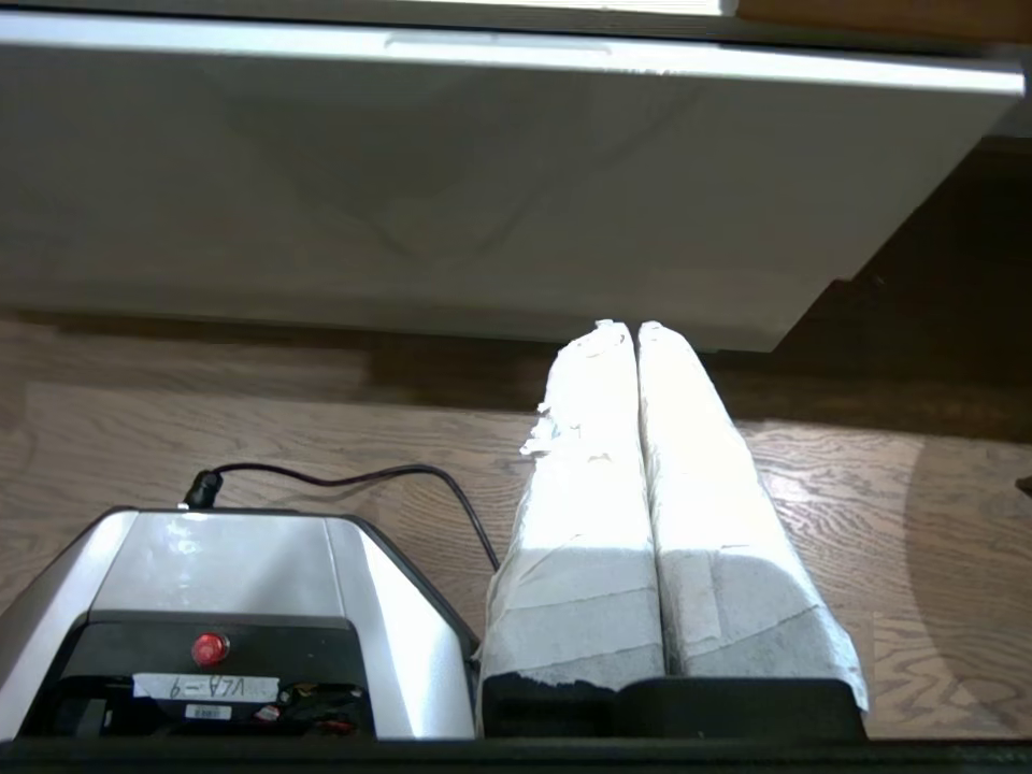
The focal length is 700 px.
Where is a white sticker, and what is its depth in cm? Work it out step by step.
Pixel: (160, 686)
Edges: (133, 685), (277, 690)
Size in the image = √((277 − 133)² + (690 − 685)²) = 144 px
True size ≈ 12.7 cm
Distance from the camera = focal length × true size ÷ size in the image = 700 × 12.7 ÷ 144 = 61.7 cm
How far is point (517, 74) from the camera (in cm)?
40.4
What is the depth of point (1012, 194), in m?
1.010
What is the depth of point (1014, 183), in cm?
101.6
